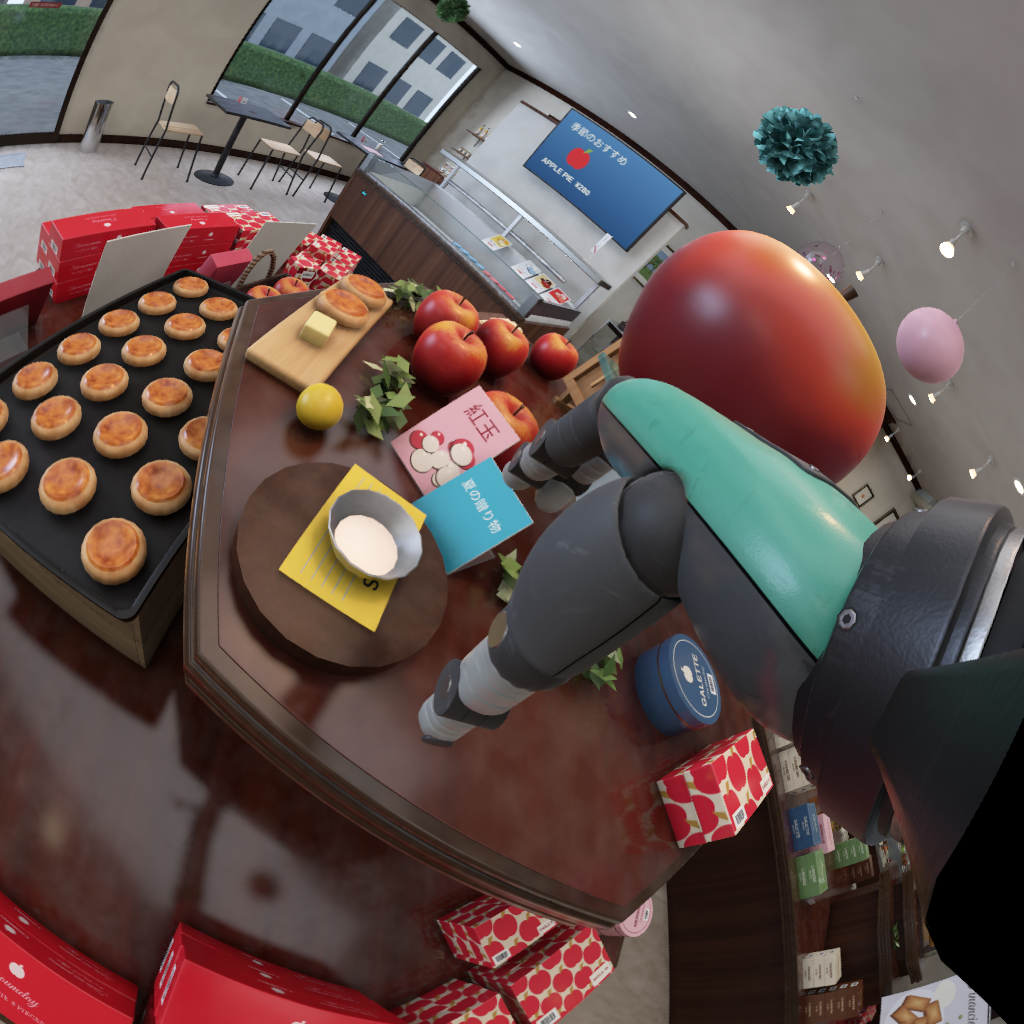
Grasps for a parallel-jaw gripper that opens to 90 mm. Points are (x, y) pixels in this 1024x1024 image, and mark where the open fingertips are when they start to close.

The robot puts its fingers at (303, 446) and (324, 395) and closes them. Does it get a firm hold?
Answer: Yes

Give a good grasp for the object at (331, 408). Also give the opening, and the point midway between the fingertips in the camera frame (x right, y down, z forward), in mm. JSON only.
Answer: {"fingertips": [[283, 403], [346, 430]], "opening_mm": 66, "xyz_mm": [-180, -86, 368]}

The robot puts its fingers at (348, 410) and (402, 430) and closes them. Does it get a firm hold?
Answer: Yes

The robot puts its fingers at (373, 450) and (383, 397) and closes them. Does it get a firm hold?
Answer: Yes

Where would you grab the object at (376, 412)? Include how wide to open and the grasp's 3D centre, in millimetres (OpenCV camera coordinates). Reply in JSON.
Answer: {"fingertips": [[353, 433], [403, 412]], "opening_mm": 86, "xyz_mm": [-135, -92, 431]}

